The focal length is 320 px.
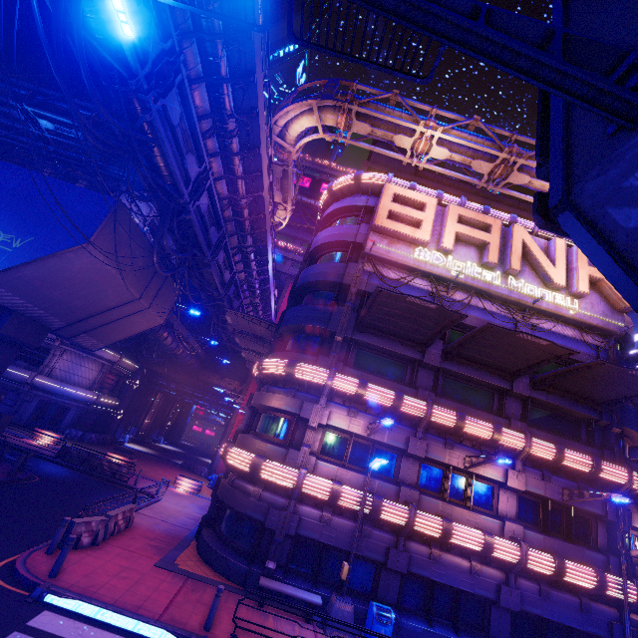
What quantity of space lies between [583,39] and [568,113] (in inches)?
37.8

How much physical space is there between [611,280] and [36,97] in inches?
1375

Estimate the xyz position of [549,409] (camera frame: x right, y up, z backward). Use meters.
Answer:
(12.73, -4.98, -17.59)

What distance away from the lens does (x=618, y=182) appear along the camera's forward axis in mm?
2367

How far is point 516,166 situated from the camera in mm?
18609

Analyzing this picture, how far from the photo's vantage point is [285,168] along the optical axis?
2391 centimetres

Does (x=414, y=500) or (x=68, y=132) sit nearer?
(x=414, y=500)

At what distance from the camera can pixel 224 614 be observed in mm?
10555

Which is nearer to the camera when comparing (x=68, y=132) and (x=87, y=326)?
(x=87, y=326)

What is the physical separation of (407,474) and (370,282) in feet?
33.6

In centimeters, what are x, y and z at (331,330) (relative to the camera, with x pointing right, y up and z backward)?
(67, -61, -1711)

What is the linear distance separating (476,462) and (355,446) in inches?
233

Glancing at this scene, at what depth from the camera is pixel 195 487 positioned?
26.1 metres

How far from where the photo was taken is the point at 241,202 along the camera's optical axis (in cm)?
1819

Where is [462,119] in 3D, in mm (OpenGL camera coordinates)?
(8513, 11895, -18984)

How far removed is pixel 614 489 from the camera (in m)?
15.7

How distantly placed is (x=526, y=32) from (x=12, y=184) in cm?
2056

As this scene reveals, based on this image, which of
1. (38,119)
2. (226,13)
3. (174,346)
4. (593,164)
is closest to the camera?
(593,164)

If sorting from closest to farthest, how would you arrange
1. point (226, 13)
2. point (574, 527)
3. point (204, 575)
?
point (226, 13) → point (204, 575) → point (574, 527)

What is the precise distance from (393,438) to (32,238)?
61.5 feet

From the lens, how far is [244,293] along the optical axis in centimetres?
3056

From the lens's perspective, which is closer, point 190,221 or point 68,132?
point 190,221

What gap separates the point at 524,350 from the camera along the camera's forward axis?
1485 centimetres
